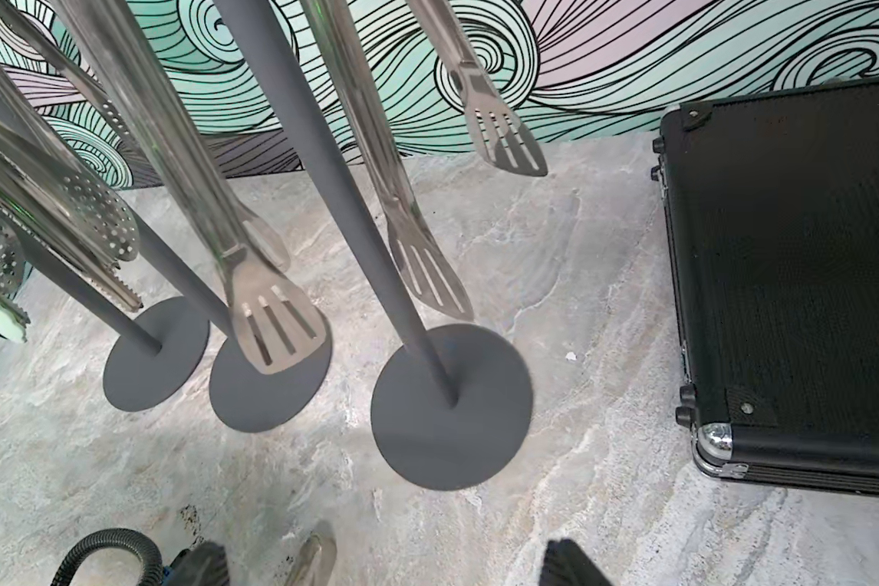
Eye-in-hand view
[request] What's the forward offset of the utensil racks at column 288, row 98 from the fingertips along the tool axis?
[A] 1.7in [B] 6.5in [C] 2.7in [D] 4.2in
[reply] [B] 6.5in
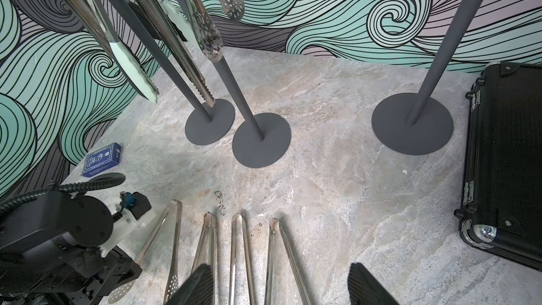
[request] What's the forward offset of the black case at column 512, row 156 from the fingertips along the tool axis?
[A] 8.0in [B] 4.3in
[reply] [A] 8.0in
